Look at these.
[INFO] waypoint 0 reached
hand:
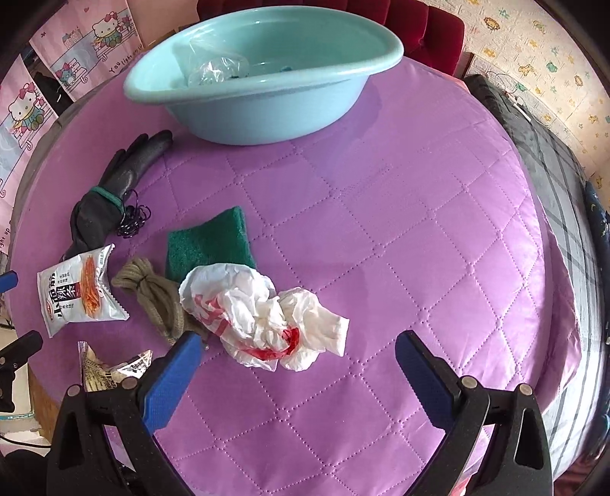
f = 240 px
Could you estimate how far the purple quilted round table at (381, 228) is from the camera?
Approximately 170 millimeters.
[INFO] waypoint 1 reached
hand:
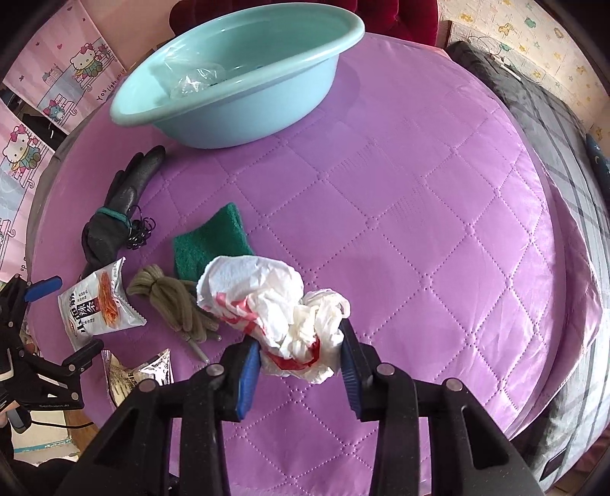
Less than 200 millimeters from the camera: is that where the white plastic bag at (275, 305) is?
Yes.
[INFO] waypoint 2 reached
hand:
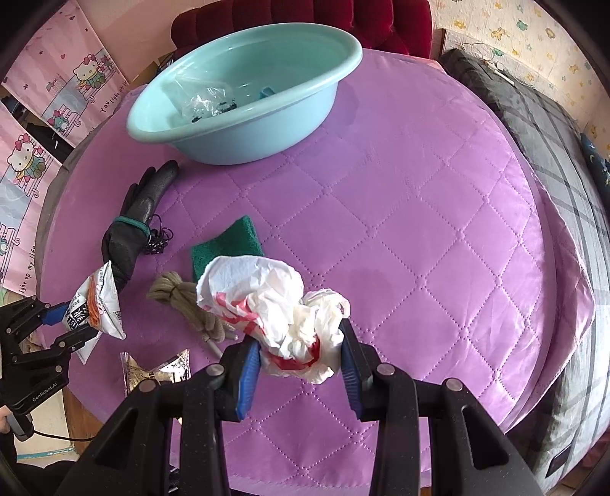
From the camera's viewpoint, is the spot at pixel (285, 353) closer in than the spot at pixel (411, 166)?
Yes.
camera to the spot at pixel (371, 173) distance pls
Approximately 205 millimeters.
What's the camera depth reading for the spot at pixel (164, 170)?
Approximately 220 millimeters.
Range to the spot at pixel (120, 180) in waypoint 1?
Approximately 194 millimeters.
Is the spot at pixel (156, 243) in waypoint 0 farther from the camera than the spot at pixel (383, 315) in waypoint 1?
Yes.
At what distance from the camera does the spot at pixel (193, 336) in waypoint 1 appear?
Approximately 148 millimeters.
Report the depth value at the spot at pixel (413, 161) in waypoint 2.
Approximately 202 millimeters.
